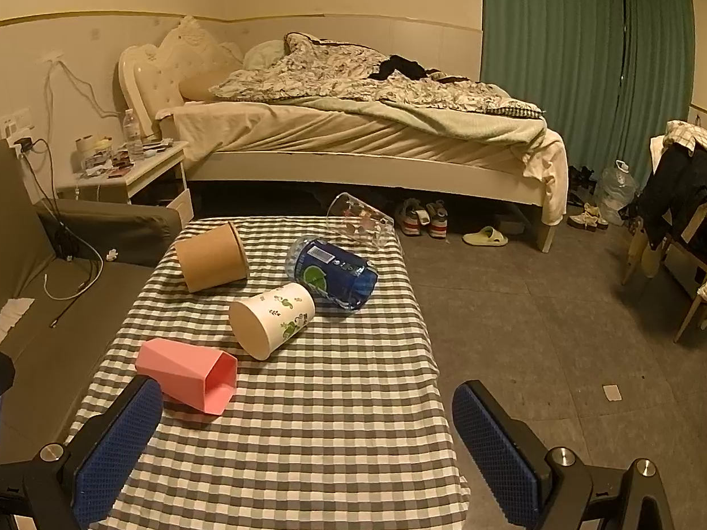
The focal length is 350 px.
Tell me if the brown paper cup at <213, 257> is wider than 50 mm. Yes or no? Yes.
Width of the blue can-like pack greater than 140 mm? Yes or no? No.
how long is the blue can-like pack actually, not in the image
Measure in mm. Around 118 mm.
